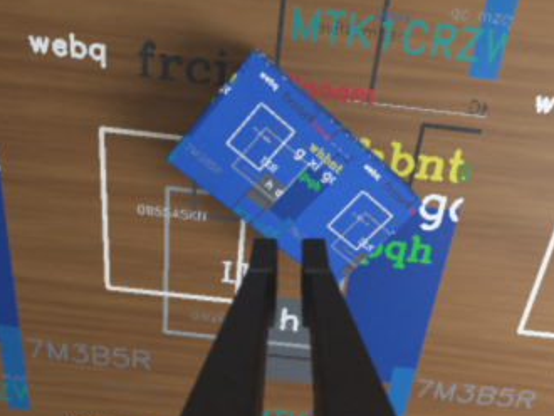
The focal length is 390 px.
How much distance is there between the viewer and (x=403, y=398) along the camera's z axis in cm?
25.1

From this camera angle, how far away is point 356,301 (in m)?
0.224

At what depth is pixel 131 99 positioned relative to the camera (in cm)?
18.4

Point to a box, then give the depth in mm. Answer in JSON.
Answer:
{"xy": [292, 168], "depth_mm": 163}

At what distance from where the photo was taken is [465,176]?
0.191 m

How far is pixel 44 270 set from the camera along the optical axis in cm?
22.5

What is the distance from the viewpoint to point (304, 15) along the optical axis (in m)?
0.164

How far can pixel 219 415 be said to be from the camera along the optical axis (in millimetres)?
55

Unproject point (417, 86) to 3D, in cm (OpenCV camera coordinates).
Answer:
(6.5, -5.7, 17.4)

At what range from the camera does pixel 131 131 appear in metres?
0.190
